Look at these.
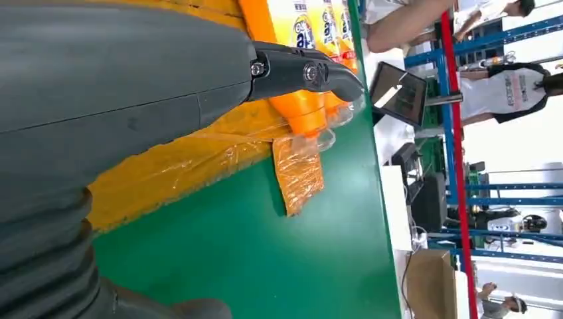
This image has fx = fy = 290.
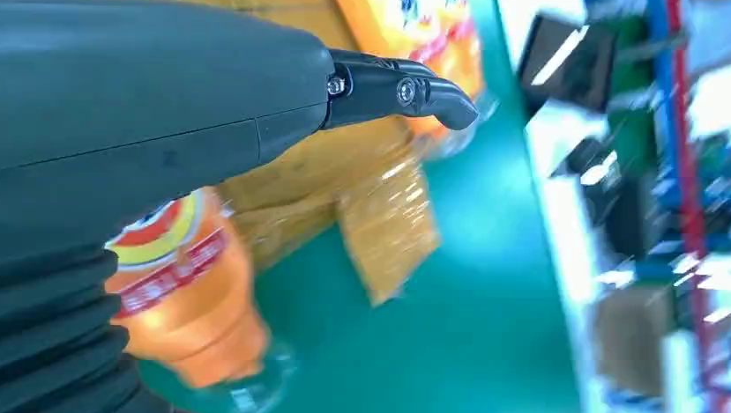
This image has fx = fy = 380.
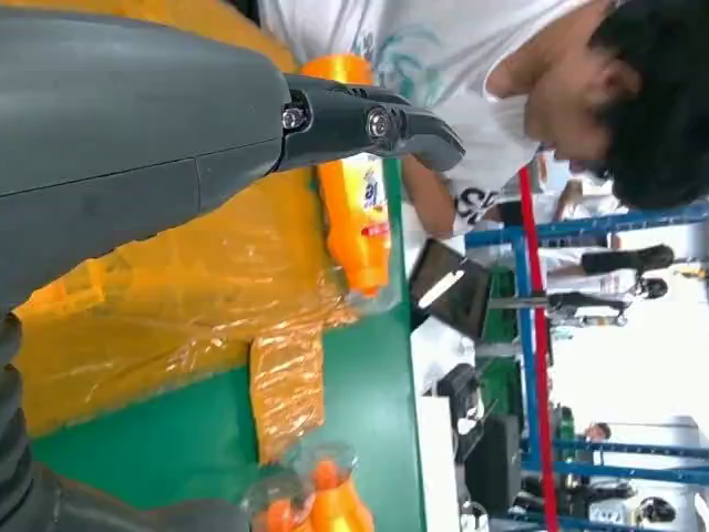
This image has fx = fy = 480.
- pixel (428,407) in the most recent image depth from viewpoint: 0.80 meters
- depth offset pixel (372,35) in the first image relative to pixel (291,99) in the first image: 0.40 meters
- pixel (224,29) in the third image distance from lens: 0.42 meters
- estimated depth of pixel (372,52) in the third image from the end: 0.78 meters
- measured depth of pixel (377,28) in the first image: 0.75 meters
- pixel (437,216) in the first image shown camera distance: 1.00 meters
